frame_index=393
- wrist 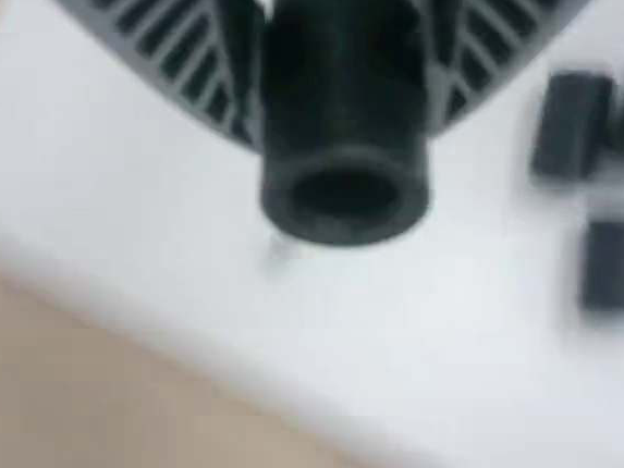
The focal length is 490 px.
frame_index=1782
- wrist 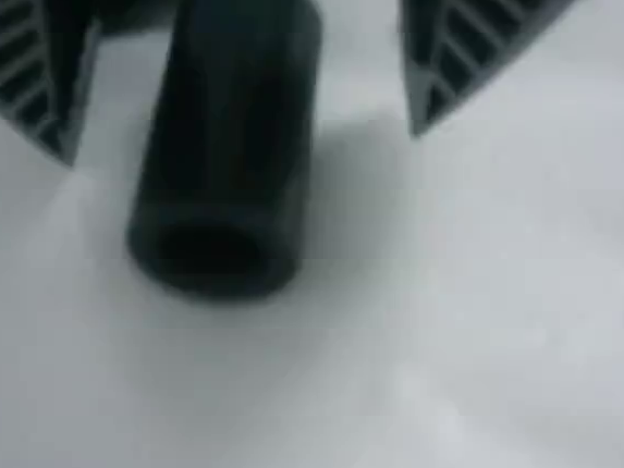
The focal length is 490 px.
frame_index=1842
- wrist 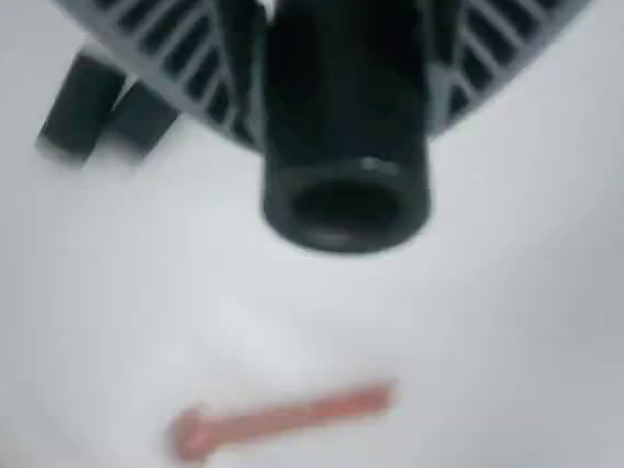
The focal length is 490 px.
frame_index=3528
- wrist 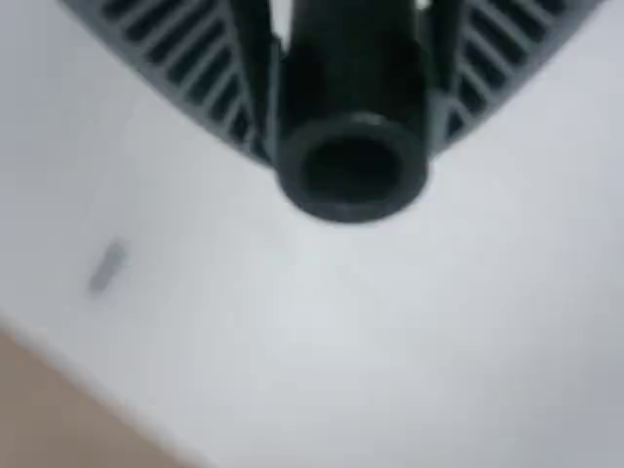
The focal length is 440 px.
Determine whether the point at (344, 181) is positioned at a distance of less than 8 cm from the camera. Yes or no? no
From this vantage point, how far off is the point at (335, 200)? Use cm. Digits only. 11.8
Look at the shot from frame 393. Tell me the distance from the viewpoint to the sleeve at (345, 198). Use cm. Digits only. 11.7
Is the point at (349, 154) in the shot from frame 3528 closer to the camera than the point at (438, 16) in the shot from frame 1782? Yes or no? no
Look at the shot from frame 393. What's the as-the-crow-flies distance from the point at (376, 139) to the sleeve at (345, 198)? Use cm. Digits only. 2.4
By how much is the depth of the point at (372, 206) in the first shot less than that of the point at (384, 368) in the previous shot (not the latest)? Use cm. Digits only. 20.5
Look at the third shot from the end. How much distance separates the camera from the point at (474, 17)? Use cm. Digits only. 7.2
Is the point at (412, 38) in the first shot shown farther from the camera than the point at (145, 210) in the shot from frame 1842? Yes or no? no
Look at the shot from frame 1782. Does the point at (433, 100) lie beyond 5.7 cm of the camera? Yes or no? yes
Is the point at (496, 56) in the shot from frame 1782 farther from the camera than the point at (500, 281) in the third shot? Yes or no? no
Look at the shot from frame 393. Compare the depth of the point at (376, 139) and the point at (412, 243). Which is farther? point at (412, 243)
